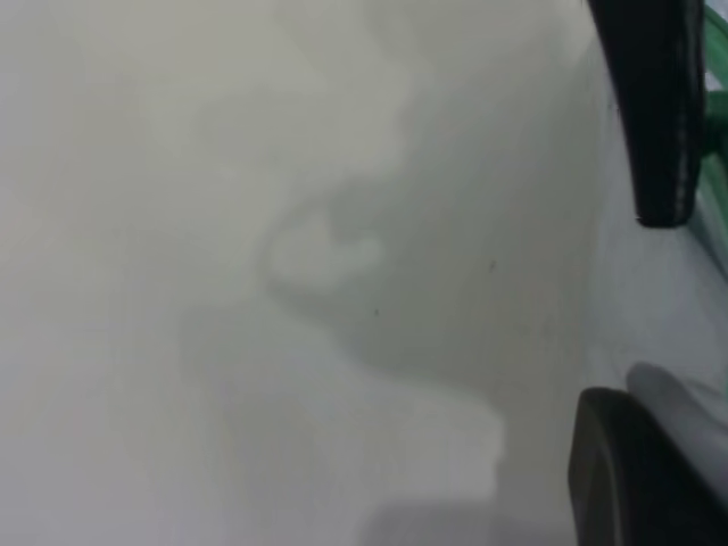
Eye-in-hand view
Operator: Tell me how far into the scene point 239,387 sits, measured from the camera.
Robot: Maybe 10.4 inches.
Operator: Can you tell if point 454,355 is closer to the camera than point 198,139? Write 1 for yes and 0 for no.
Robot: 1
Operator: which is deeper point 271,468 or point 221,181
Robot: Point 221,181 is the more distant one.
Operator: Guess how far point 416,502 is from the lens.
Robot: That's 9.5 inches.
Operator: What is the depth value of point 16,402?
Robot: That's 10.9 inches.
